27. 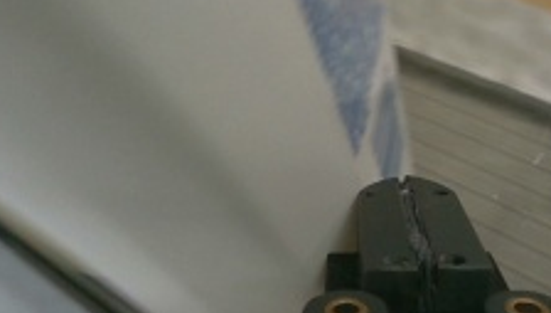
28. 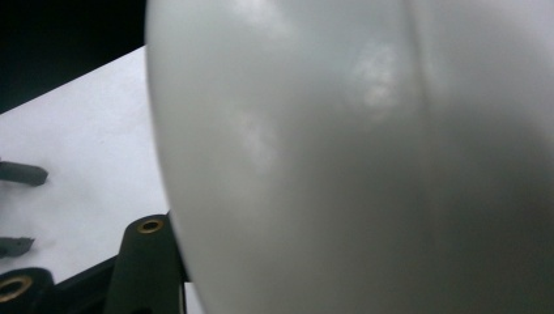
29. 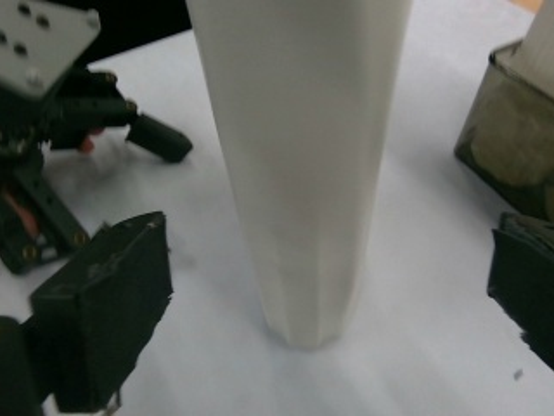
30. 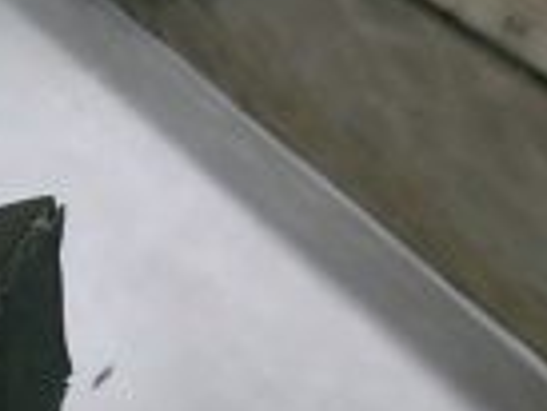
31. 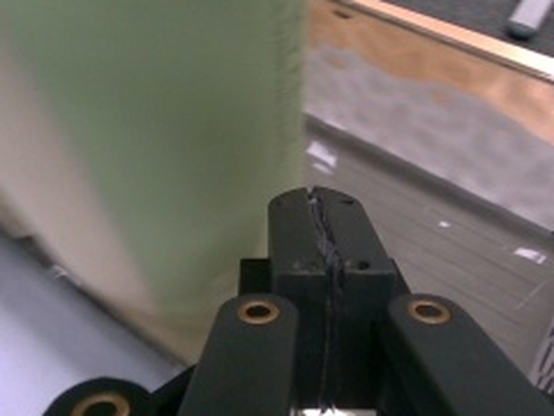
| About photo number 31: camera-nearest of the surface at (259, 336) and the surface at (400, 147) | surface at (259, 336) |
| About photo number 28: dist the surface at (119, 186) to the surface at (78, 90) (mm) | 205 |
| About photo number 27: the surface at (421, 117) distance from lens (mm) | 204 |
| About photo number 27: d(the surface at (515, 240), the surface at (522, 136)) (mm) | 43 |
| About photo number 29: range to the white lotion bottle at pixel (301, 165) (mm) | 100 |
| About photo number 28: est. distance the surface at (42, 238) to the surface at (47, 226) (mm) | 14 |
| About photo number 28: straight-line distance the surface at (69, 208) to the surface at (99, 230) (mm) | 50 |
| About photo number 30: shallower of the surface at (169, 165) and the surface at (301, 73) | surface at (301, 73) |
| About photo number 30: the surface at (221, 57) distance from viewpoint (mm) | 223 |
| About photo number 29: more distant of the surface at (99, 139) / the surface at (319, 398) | surface at (99, 139) |
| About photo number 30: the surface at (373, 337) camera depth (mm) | 201 |
